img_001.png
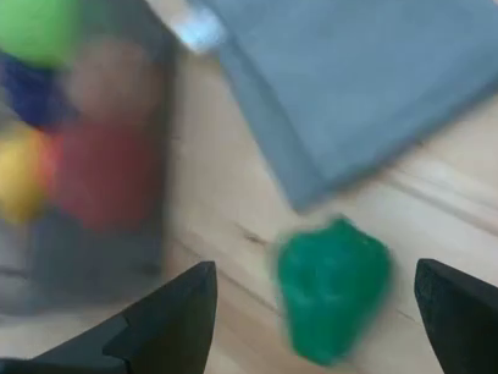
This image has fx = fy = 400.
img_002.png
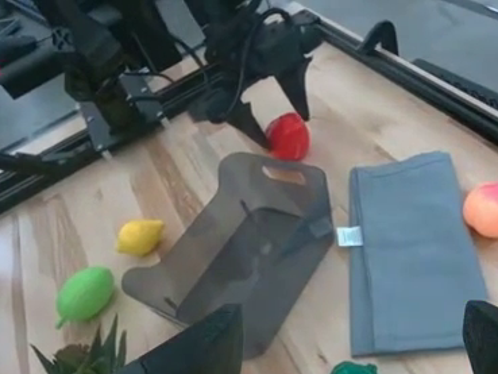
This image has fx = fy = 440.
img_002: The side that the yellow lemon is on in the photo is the left.
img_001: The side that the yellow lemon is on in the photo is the left.
